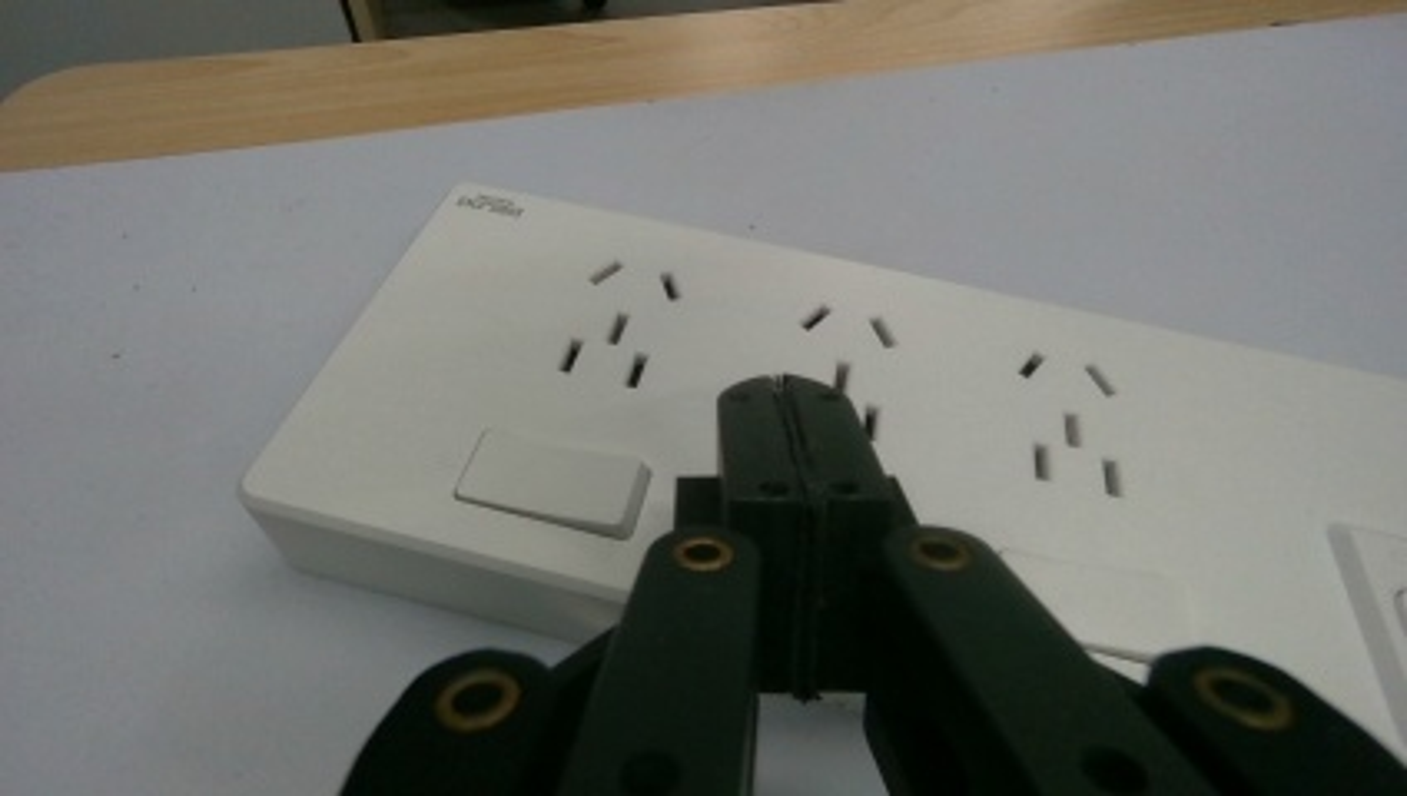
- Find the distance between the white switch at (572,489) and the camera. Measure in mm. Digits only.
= 117
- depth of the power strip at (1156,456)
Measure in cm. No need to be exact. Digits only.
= 13
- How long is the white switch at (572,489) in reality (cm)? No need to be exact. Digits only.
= 3
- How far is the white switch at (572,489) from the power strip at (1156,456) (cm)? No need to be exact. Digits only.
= 11
